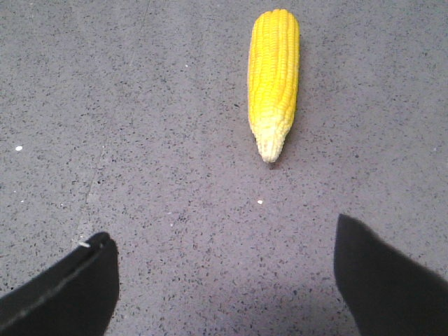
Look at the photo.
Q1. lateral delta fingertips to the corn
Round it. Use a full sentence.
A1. The left-right offset of the corn with respect to the end effector is 4cm right.

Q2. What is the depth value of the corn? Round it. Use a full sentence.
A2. The corn appears at a camera distance of 32cm.

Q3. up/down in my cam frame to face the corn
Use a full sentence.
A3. In my own camera frame, to point at the corn I have to go up.

